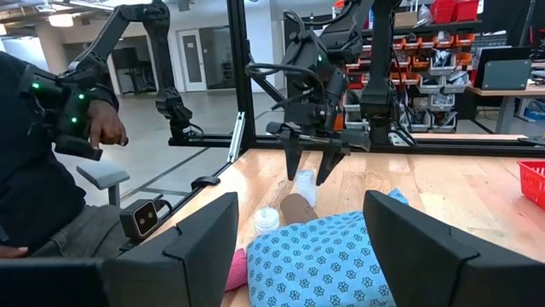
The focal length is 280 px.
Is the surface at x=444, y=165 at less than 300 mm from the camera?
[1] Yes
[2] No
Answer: 2
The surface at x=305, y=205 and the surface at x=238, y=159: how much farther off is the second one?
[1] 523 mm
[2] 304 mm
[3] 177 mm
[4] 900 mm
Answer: 2
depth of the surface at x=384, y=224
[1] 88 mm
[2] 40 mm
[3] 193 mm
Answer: 1
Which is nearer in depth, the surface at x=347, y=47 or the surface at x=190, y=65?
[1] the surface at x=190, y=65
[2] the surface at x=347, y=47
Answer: 2
